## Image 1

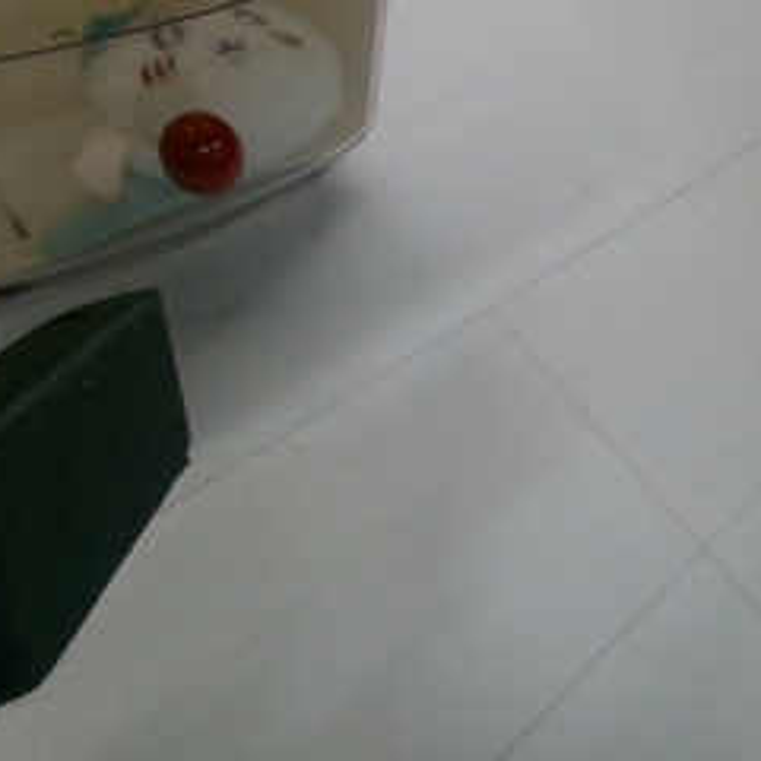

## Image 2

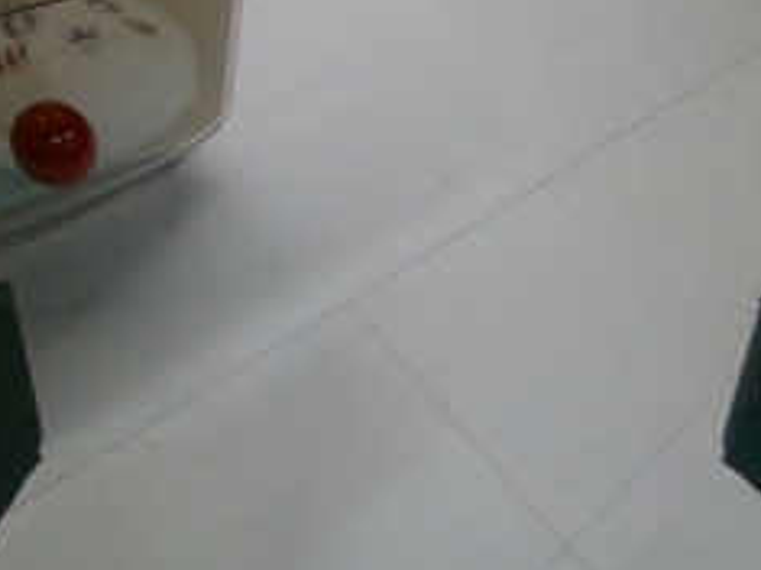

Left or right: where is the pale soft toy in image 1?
left
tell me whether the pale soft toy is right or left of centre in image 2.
left
